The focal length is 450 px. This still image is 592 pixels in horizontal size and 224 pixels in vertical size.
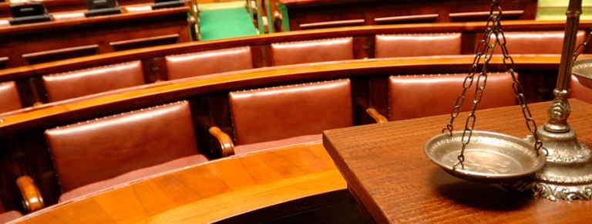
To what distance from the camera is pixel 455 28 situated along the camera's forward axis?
2570 millimetres

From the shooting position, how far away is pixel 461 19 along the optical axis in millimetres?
3748

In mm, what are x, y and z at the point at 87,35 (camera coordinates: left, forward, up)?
(1609, 3443, 586)

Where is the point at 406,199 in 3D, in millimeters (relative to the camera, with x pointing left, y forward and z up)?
(-159, 643, -126)

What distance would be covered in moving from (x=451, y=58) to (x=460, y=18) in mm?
2052

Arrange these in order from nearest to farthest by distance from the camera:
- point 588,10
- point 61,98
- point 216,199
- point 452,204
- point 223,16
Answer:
point 452,204 < point 216,199 < point 61,98 < point 588,10 < point 223,16

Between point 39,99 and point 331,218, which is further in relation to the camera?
point 39,99

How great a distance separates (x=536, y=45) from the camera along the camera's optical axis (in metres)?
2.33

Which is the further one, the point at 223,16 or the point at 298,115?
the point at 223,16

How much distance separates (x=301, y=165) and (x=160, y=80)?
1572 millimetres

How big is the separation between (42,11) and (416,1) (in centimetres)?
315

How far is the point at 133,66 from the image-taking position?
7.57 ft

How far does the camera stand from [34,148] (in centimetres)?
149

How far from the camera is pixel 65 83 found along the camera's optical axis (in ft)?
7.14

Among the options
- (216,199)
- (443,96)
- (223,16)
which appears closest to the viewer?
(216,199)

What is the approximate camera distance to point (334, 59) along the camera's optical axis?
252cm

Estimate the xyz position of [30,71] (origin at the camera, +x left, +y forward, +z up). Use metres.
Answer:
(1.32, 2.21, 0.20)

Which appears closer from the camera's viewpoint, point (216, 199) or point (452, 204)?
point (452, 204)

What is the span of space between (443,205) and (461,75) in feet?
3.89

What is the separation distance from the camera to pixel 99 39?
11.5 feet

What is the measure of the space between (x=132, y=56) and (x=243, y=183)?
1561 mm

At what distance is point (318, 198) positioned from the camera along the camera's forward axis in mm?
1063

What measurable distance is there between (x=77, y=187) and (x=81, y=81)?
2.88 ft
